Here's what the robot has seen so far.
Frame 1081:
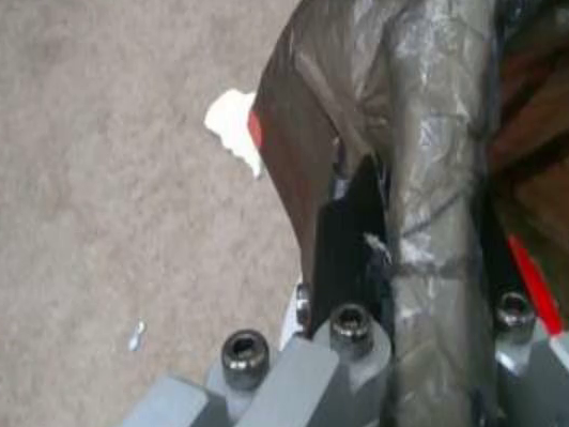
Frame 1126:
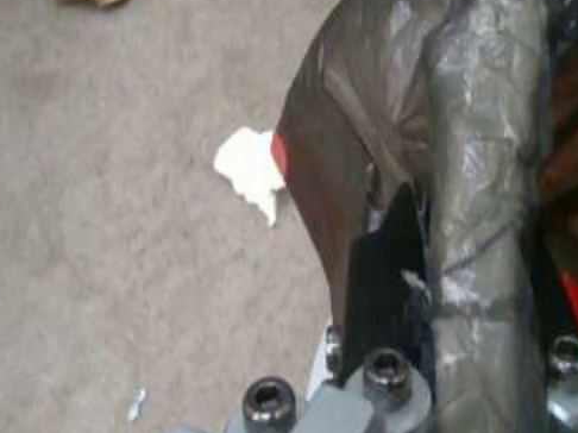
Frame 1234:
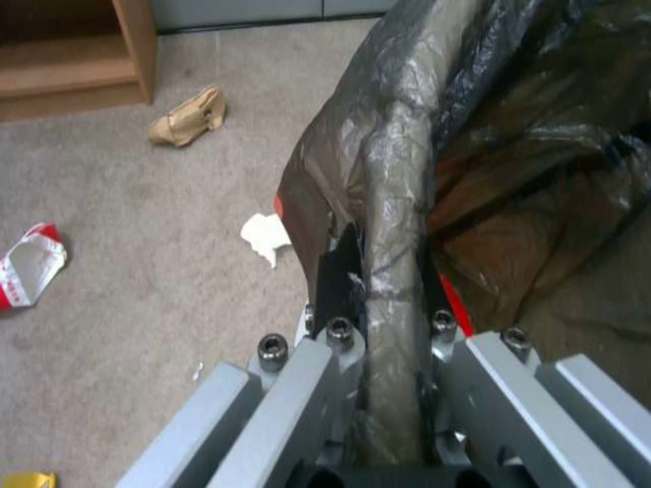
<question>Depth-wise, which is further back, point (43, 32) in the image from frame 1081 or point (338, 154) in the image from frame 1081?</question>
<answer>Point (43, 32) in the image from frame 1081.</answer>
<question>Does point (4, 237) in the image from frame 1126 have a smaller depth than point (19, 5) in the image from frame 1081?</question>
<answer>Yep.</answer>
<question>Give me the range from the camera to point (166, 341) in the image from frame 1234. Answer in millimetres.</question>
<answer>566 mm.</answer>
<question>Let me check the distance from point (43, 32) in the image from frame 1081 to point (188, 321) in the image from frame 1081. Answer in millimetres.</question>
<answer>417 mm.</answer>
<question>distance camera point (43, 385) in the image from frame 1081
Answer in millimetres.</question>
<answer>538 mm.</answer>
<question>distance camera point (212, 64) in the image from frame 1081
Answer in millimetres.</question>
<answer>730 mm.</answer>
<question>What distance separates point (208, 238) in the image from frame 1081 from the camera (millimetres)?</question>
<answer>607 mm.</answer>
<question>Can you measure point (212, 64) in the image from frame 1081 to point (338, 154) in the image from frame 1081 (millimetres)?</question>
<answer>614 mm.</answer>
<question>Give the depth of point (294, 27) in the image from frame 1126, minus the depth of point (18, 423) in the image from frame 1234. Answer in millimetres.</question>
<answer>307 mm.</answer>
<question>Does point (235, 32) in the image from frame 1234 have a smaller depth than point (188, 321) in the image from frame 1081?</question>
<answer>Nope.</answer>
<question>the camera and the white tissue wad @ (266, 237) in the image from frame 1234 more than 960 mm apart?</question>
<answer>Nope.</answer>
